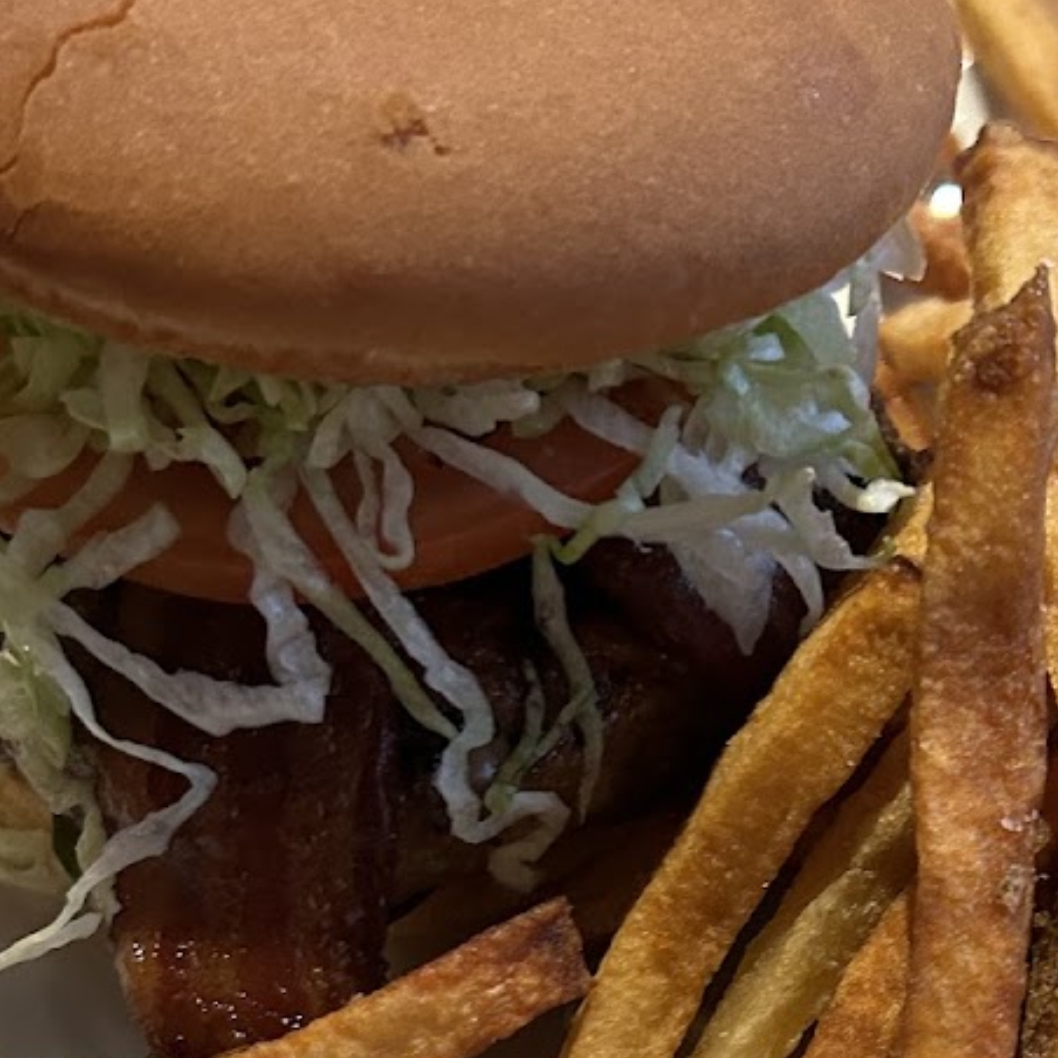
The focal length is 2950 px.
- sensor-to-golden brown fry seen at (965, 841) distance: 255 millimeters
